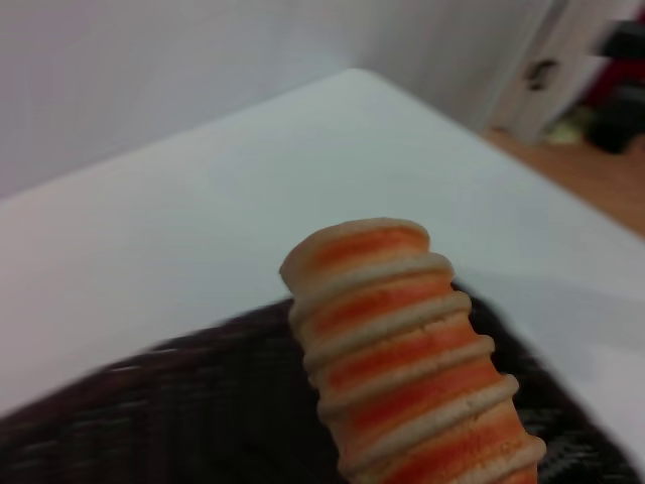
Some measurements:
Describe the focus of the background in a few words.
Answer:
Blurry and out of focus.
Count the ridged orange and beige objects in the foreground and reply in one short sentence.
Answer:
There is one ridged orange and beige object.
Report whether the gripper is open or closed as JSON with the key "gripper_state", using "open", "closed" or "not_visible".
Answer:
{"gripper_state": "not_visible"}
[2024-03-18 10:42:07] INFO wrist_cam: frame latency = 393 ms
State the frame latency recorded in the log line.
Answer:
393 ms
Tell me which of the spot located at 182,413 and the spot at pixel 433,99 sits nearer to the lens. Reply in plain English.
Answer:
The nearer one is the spot located at 182,413.
